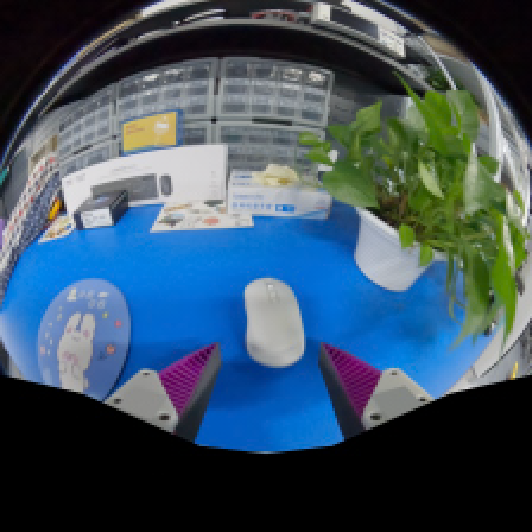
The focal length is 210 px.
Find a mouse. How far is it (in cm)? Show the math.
Location: (274, 333)
Edges: (248, 324), (301, 321)
Span in pixels = sqrt((301 - 248)^2 + (324 - 321)^2) = 53 px
Actual span: about 5.5 cm
Distance = focal length * actual span / span in pixels = 210 * 5.5 / 53 = 21.8 cm
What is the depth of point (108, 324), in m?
0.199
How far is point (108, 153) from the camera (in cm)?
37.2
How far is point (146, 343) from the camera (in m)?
0.199
